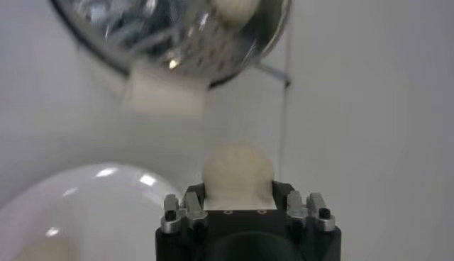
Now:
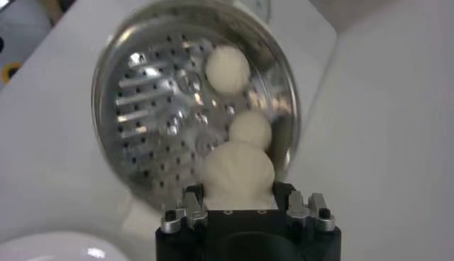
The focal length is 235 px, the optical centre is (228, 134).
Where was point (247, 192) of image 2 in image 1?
moved
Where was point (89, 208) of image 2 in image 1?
[106, 137]
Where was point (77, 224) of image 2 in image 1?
[101, 156]
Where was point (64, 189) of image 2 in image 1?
[71, 124]
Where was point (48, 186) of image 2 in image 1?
[52, 125]
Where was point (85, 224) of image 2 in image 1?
[109, 154]
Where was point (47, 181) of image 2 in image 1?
[49, 121]
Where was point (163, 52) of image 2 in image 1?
out of view
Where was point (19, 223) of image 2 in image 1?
[41, 169]
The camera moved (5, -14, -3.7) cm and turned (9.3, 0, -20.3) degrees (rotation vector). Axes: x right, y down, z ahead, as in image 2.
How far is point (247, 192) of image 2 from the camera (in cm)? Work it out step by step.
In image 1: it moved, so can't triangulate
Estimated depth ~ 22.6 cm
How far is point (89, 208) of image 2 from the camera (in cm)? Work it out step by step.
In image 1: (106, 137)
Lens distortion: small
Without the rotation = (106, 137) rotated by (-9.3, 0, 20.3) degrees = (106, 132)
Parallax in y = 132 - 208 = -76 px
Pixels from centre = 132 - 134 = -2 px
Depth = (focal length * move down - pixels from centre * move ahead) / parallax = (235 * (-14) - (-2) * (-3.7)) / (-76) = (-3290 - 7.4) / (-76) = -3297.4 / (-76) = 43.4 cm
